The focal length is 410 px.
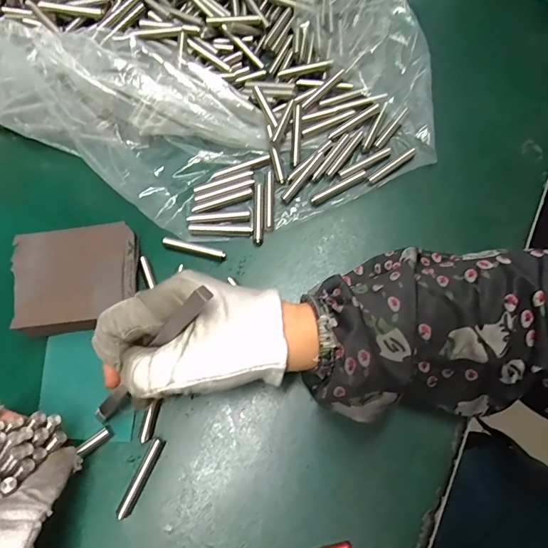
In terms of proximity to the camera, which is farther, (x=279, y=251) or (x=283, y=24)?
(x=283, y=24)

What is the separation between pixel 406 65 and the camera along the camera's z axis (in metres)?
0.320

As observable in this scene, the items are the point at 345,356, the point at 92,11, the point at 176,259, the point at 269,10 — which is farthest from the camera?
the point at 269,10

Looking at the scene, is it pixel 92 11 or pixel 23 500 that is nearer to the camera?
pixel 23 500

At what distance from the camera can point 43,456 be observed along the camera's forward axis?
23.0cm

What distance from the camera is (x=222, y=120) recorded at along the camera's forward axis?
31.7 centimetres

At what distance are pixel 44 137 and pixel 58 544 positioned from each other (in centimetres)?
29.4

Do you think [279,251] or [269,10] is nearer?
[279,251]

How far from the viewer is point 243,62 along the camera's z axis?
1.182 feet

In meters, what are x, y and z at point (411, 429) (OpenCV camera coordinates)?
(0.087, 0.099, 0.257)

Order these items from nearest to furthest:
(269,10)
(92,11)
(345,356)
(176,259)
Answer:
(345,356) < (176,259) < (92,11) < (269,10)

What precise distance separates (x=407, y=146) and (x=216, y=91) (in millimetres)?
159

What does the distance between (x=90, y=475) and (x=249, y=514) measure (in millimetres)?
104

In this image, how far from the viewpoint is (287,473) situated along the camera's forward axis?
0.838 ft

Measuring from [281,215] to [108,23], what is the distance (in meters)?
0.219

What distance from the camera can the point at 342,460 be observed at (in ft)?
0.844

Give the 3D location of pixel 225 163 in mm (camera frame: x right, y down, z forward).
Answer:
(-40, -91, 332)

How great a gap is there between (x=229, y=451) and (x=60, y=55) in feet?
1.016

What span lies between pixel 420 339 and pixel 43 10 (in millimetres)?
383

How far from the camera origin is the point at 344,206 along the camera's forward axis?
0.313 metres

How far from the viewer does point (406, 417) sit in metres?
0.258

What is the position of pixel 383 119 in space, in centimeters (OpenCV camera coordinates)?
(8.7, -12.4, 32.4)

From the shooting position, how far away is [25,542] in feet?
0.659
